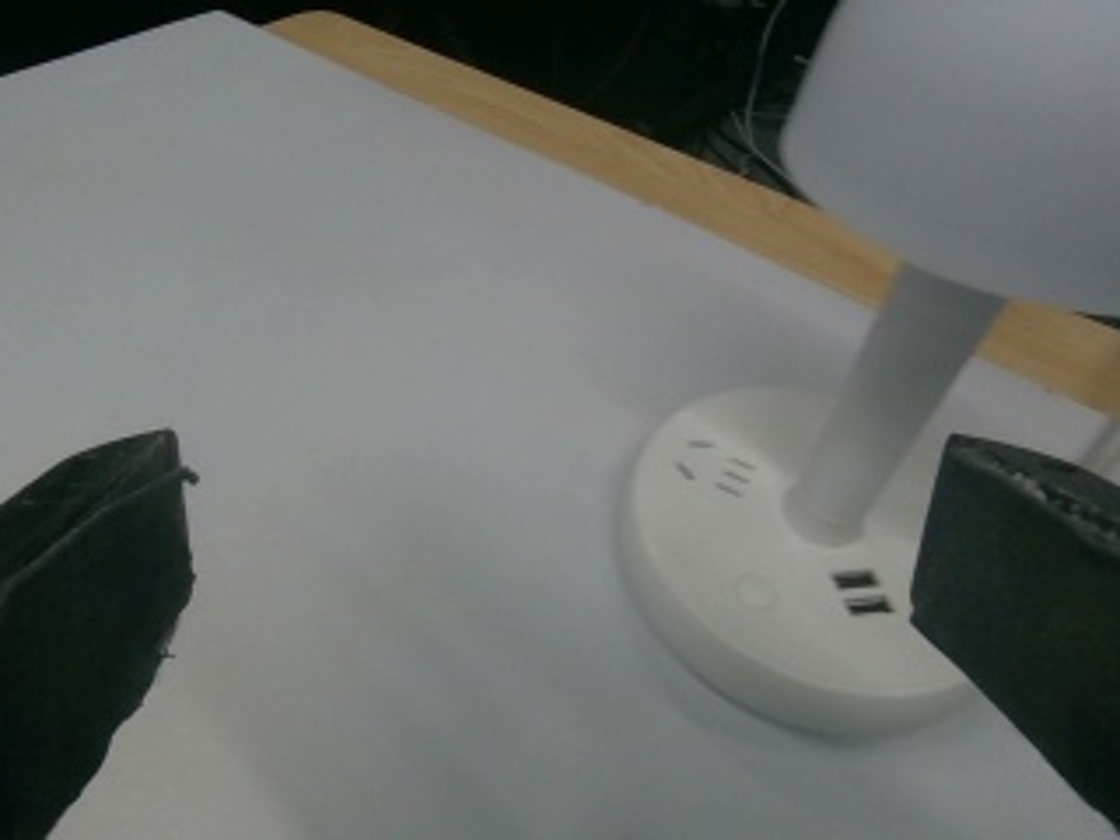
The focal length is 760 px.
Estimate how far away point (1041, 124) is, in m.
0.119
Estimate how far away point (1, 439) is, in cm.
28.7
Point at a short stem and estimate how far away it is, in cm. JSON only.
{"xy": [894, 397], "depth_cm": 18.6}
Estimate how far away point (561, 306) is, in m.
0.348
